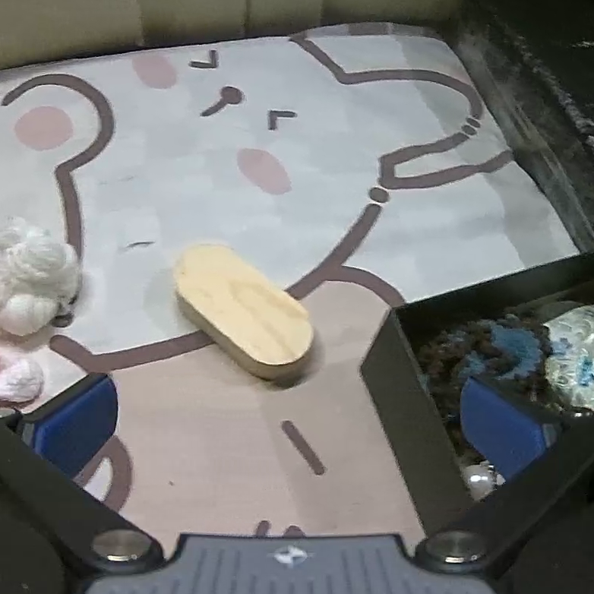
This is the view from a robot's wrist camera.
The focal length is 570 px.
To set a cup down as far from the white yarn doll as possible, which side of the image should it go on, right or left?
[A] right
[B] left
=> A
Suppose a pointer is wrongly resting on the white yarn doll instead of the oval wooden block at (244, 314). To fix it, should it slide right or left in the picture?
[A] left
[B] right
=> B
